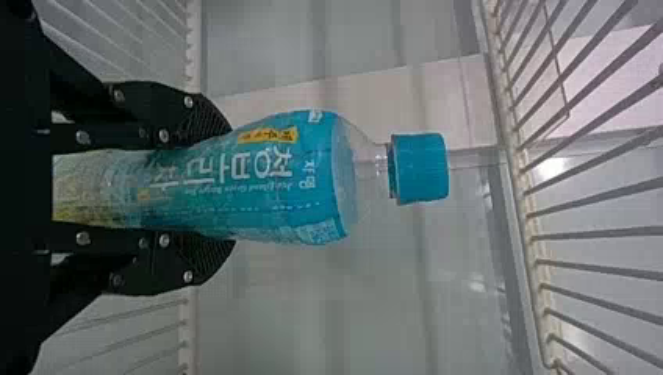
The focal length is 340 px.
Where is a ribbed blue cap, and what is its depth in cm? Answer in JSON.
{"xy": [419, 167], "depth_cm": 12.9}
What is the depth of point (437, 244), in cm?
28.8
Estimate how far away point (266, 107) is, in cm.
32.8
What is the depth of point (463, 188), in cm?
28.9
